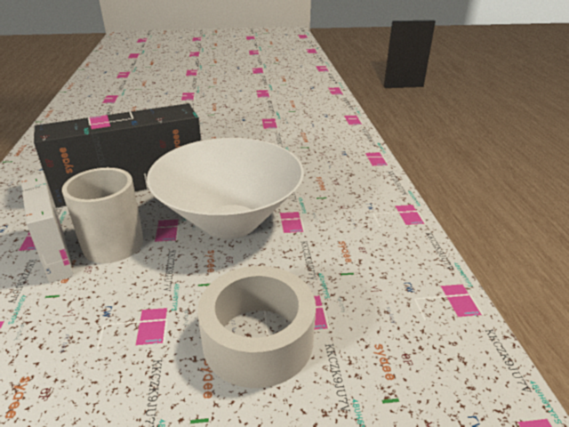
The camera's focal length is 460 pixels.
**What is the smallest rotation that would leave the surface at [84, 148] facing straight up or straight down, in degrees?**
90°

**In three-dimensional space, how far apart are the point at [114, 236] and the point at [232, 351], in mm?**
222mm

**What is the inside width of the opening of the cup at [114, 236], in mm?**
65mm

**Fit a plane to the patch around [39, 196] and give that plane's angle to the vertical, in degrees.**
90°

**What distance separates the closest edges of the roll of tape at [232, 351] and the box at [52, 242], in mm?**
176mm

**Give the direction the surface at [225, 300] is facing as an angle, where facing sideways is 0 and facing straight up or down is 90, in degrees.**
0°

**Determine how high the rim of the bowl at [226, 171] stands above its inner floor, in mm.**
73mm

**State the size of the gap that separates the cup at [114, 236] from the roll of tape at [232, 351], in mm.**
146mm

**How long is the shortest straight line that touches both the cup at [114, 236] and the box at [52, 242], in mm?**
14mm

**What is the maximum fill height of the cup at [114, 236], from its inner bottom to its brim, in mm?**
80mm

